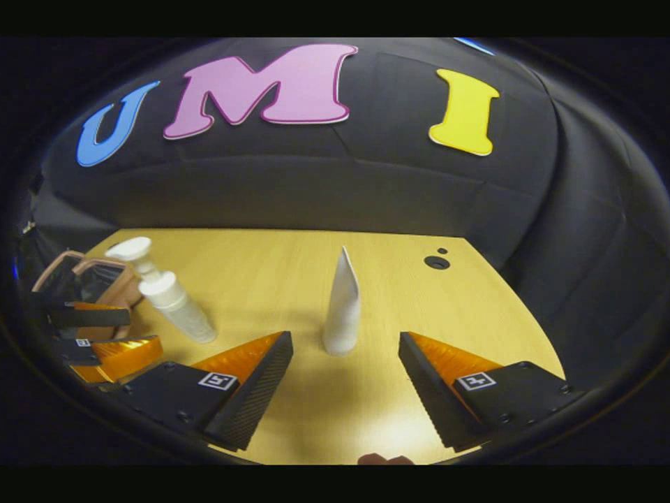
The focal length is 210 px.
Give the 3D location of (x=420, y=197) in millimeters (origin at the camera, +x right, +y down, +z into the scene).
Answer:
(187, -140, 427)

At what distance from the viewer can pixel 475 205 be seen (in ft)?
1.389

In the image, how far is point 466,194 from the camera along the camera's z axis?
0.407 meters

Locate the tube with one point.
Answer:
(343,308)

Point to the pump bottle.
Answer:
(171, 293)

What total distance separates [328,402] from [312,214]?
40.8cm

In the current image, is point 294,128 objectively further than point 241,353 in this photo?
Yes

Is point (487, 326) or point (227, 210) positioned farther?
point (227, 210)

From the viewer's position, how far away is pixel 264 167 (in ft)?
1.236

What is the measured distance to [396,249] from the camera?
439 millimetres

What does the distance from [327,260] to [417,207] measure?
0.245 meters

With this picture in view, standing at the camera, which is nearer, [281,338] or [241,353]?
[241,353]

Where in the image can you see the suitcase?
(81, 276)

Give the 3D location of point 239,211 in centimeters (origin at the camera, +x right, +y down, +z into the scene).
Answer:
(-22.5, -11.2, 45.4)

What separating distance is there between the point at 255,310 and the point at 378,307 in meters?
0.176

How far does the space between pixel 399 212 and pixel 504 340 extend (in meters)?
0.372

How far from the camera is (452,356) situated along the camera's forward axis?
93mm

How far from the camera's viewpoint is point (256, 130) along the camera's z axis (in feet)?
1.032

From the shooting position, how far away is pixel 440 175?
1.257ft

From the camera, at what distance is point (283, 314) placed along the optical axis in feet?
0.887
